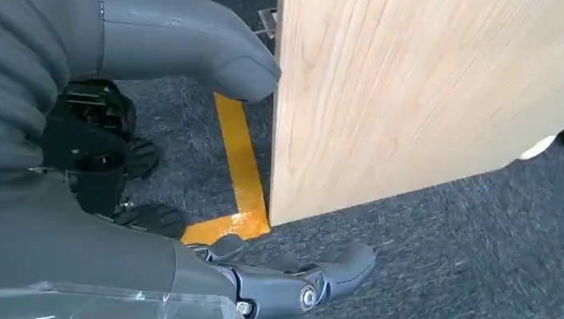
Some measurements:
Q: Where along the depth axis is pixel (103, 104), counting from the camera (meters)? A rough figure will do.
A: roughly 0.35 meters
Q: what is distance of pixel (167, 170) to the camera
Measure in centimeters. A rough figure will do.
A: roughly 83 centimeters
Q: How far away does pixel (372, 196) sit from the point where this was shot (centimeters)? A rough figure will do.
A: roughly 80 centimeters
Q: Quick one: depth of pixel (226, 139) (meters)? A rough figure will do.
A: roughly 0.88 meters
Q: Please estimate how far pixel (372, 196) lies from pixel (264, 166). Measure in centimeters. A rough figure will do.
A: roughly 26 centimeters
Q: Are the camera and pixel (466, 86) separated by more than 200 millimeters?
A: yes
